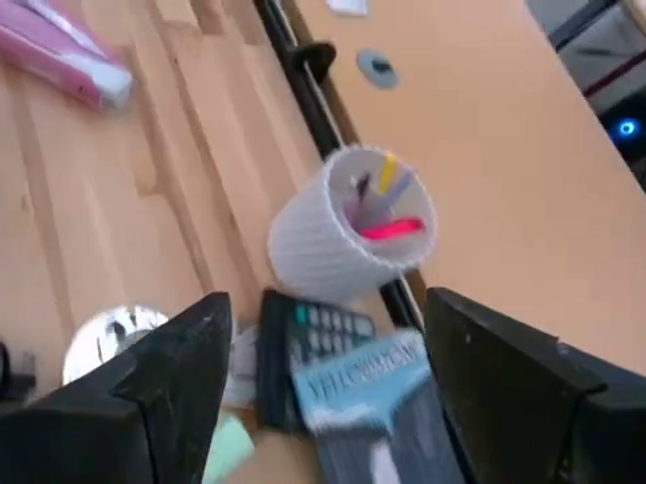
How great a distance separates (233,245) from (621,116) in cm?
246.5

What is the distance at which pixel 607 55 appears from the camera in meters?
2.471

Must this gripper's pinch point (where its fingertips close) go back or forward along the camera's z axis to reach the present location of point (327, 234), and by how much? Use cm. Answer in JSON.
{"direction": "forward", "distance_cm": 23.6}

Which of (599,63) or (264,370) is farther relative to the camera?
(599,63)

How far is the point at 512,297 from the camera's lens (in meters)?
0.604

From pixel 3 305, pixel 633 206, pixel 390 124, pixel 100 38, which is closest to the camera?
pixel 3 305

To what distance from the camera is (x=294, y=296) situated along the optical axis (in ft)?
1.382

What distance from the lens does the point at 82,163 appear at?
376 mm

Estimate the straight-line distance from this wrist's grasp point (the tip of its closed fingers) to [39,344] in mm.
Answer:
290

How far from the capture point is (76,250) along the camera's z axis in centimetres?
34.3

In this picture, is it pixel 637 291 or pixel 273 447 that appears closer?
pixel 273 447

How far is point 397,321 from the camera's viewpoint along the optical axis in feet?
1.564

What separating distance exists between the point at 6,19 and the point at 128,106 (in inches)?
4.77

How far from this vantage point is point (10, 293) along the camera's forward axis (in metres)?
0.307

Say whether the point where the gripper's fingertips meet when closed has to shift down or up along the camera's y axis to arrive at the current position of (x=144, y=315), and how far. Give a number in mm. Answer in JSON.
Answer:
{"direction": "down", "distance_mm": 41}

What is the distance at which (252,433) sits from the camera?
35.7 cm

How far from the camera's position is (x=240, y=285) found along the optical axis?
407 mm

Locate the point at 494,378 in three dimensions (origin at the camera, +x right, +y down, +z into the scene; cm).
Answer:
(3.0, 2.4, 7.9)

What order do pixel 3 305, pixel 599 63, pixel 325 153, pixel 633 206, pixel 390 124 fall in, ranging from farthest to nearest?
1. pixel 599 63
2. pixel 633 206
3. pixel 390 124
4. pixel 325 153
5. pixel 3 305

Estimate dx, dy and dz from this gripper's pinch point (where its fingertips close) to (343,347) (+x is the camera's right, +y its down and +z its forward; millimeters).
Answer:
(17, 79, 302)

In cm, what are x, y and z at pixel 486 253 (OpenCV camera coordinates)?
(21.9, 1.6, 61.6)

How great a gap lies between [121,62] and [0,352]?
31.0cm

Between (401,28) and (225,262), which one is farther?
(401,28)

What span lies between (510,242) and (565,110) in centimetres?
46.1

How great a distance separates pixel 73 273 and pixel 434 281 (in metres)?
0.391

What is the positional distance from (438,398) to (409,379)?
0.040 meters

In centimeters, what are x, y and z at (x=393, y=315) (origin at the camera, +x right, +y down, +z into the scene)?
(7.4, 7.9, 47.9)
